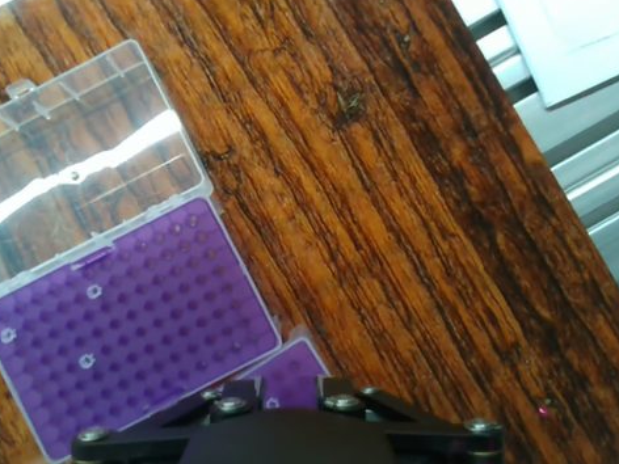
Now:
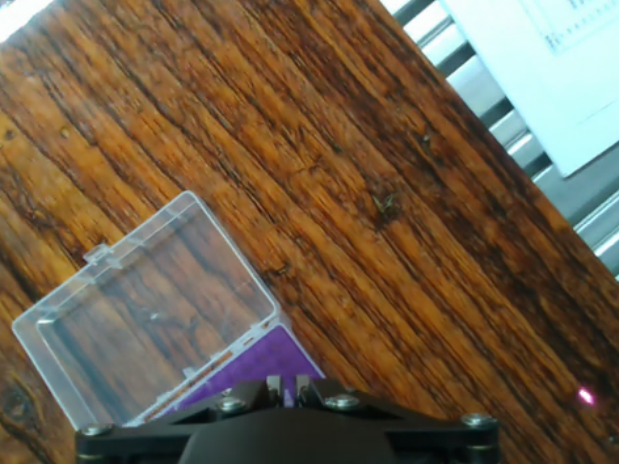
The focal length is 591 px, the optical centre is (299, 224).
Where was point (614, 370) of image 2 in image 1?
[564, 326]
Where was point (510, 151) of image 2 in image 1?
[495, 69]
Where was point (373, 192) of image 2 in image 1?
[338, 87]
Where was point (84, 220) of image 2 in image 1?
[20, 62]
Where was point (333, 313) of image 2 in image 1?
[271, 212]
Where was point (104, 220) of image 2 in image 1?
[41, 66]
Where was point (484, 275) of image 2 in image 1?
[441, 199]
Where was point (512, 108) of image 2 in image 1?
[505, 22]
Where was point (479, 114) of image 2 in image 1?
[468, 23]
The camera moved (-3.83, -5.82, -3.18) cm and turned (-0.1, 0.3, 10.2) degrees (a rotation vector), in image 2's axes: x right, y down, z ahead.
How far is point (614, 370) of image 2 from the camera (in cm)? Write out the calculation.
Match in image 1: (564, 326)
Lens distortion: small
Corrected for the turn = (564, 326) rotated by (0.1, -0.3, -10.2) degrees = (574, 277)
Disparity in y = 277 - 370 = -93 px
Pixels from centre = 277 - 224 = 53 px
Depth = (focal length · move down - pixels from centre · move ahead) / disparity = (591 · (-5.82) - 53 · (-3.18)) / (-93) = (-3439.62 - (-168.54)) / (-93) = -3271.08 / (-93) = 35.2 cm
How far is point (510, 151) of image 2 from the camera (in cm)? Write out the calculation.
Match in image 1: (495, 69)
Lens distortion: small
Corrected for the turn = (495, 69) rotated by (0.1, -0.3, -10.2) degrees = (461, 36)
Disparity in y = 36 - 151 = -115 px
Pixels from centre = 36 - 224 = -188 px
Depth = (focal length · move down - pixels from centre · move ahead) / disparity = (591 · (-5.82) - (-188) · (-3.18)) / (-115) = (-3439.62 - 597.84) / (-115) = -4037.46 / (-115) = 35.1 cm
